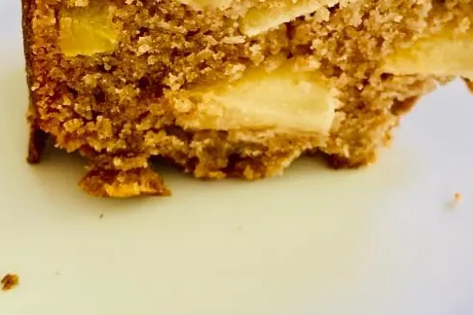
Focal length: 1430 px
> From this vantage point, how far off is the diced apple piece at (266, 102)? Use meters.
0.231 m
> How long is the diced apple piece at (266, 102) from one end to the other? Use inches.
1.0 in
